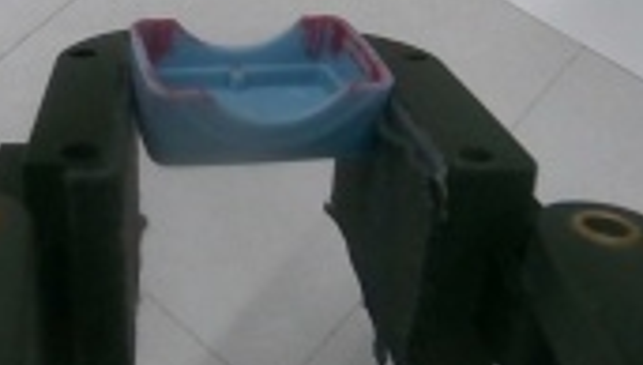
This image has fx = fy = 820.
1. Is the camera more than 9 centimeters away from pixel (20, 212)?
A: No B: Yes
A: No
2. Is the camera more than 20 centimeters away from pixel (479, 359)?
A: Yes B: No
B: No
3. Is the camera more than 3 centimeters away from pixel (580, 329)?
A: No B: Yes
B: Yes
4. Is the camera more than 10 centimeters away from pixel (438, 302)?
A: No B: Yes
A: No
